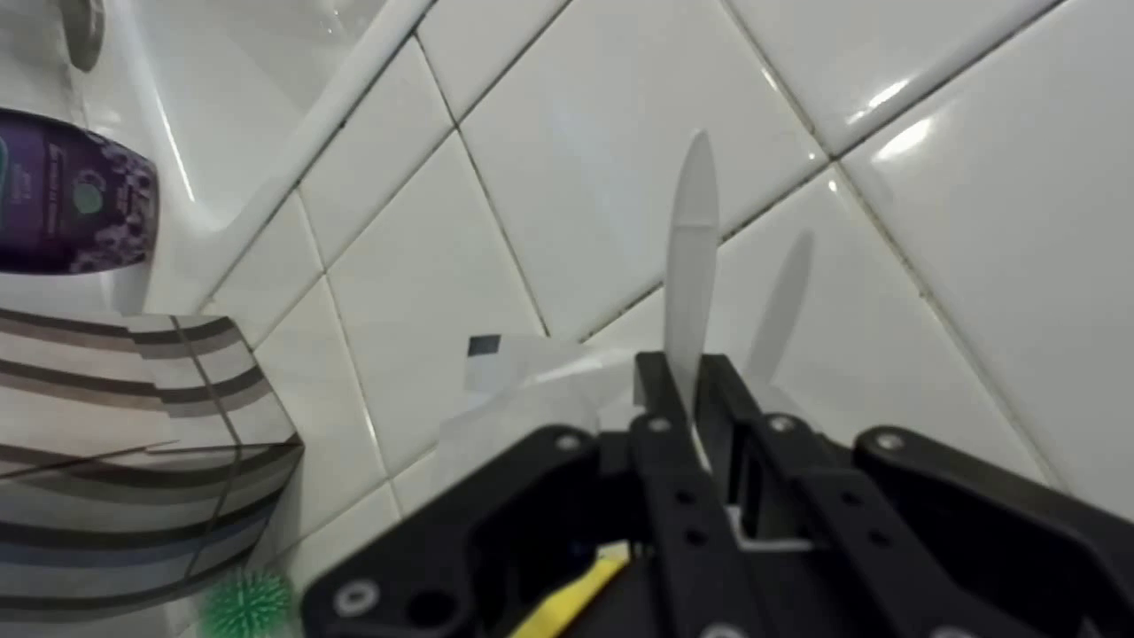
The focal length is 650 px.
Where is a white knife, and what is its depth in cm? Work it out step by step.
Location: (694, 239)
Endpoints: (667, 270), (714, 276)
Apparent size = sqrt((714 - 667)^2 + (276 - 270)^2) = 47 px
Physical size: about 1.2 cm
Depth = focal length * physical size / apparent size = 650 * 1.2 / 47 = 16.6 cm
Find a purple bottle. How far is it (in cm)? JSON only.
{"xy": [75, 195], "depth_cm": 42.6}
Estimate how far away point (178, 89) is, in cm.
51.7
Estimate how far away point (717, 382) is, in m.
0.152
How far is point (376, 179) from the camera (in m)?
0.313
